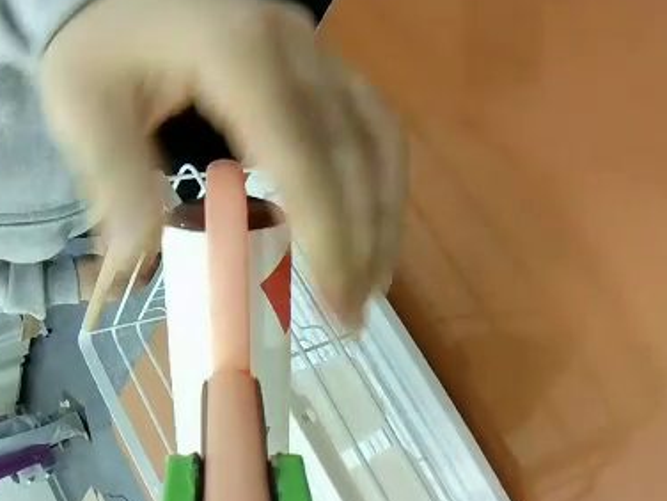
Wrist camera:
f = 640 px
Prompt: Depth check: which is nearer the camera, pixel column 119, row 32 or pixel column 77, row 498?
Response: pixel column 119, row 32

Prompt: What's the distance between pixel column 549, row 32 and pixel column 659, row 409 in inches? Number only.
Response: 10

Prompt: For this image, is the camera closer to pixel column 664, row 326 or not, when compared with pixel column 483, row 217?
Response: Yes

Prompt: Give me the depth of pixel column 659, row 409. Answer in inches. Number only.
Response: 15

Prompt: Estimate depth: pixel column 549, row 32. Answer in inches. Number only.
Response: 15

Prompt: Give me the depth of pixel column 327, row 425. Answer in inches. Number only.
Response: 17

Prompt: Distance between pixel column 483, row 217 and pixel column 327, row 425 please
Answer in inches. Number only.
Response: 7

